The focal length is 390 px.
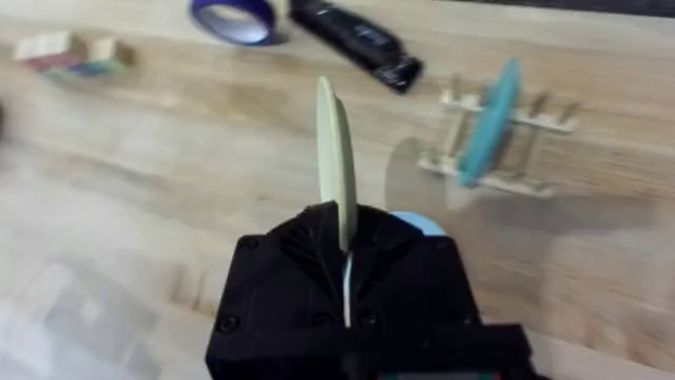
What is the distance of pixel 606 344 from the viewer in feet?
1.110

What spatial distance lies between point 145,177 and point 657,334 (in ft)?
1.882

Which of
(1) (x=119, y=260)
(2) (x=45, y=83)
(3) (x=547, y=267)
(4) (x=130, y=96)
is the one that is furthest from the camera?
(2) (x=45, y=83)

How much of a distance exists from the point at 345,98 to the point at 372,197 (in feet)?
0.396

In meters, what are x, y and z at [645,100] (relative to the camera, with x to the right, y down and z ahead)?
(0.283, -0.078, 0.359)

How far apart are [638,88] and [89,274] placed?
660 mm

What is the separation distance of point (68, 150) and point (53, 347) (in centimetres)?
26.7

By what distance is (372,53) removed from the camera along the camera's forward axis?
38.5 centimetres

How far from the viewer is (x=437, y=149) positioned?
40.6 centimetres

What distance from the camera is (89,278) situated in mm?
503

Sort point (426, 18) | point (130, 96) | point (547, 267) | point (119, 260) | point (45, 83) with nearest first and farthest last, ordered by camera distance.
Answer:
point (547, 267), point (426, 18), point (119, 260), point (130, 96), point (45, 83)

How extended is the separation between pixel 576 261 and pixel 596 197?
0.062 m

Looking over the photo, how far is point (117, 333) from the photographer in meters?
0.476

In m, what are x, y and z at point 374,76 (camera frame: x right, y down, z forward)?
(0.037, -0.121, 0.432)

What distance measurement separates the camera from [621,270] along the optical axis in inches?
13.53

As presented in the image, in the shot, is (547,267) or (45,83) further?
(45,83)

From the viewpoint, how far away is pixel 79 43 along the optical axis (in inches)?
20.57

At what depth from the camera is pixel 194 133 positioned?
1.626 feet

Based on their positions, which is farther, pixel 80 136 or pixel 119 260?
pixel 80 136

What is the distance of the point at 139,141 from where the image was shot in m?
0.518

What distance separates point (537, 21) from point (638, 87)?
115 mm

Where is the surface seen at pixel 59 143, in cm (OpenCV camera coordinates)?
(-41.0, -6.0, 56.0)

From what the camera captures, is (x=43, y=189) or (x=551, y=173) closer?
(x=551, y=173)
